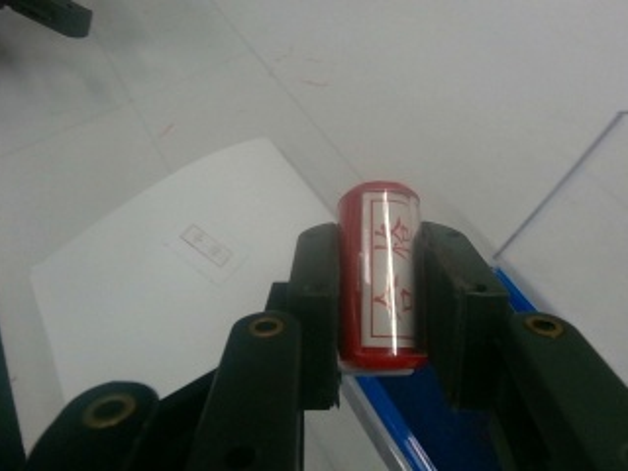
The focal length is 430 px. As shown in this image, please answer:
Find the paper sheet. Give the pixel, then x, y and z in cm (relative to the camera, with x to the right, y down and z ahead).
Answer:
(146, 285), at (-7.9, 2.4, 20.6)

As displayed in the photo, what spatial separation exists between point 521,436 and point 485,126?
0.229m

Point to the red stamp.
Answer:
(377,277)

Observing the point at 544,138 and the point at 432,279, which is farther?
the point at 544,138

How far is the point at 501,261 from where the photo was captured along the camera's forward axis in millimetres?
210

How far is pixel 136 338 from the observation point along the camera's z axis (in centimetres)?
19.5

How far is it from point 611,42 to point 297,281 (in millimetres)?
334

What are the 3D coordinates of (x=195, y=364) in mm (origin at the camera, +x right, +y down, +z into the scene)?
(-50, 55, 185)

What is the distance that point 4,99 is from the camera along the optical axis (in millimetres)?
306

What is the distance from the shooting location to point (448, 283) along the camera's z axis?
0.077 metres

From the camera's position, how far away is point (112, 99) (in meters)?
0.299

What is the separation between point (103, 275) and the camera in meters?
0.216

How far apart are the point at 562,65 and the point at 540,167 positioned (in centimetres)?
9.6

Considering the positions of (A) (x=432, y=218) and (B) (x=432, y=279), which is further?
(A) (x=432, y=218)

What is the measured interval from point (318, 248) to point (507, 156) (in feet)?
0.635

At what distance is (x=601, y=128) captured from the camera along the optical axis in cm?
24.9

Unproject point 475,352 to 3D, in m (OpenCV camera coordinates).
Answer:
(0.028, 0.020, 0.073)

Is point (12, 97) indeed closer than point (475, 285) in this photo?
No

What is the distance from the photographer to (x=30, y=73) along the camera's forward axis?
0.319 metres

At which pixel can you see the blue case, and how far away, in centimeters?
(422, 417), 16.4 centimeters
